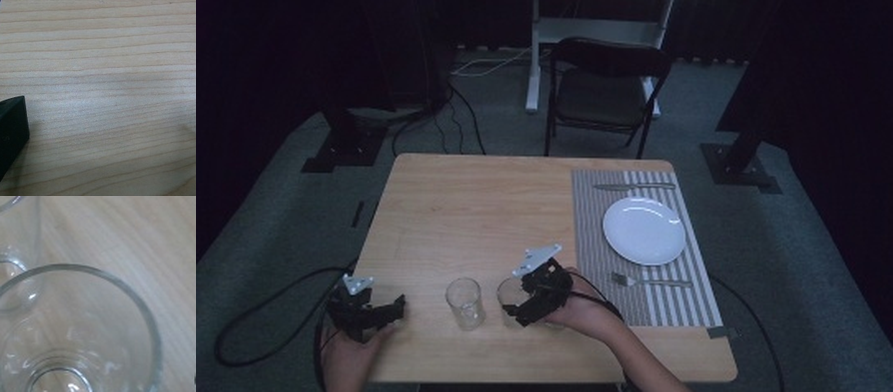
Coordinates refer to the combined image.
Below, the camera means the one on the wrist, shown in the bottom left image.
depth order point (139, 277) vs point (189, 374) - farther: point (139, 277)
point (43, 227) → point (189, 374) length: 15.9 cm
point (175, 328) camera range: 23.0 cm
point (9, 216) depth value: 13.4 cm
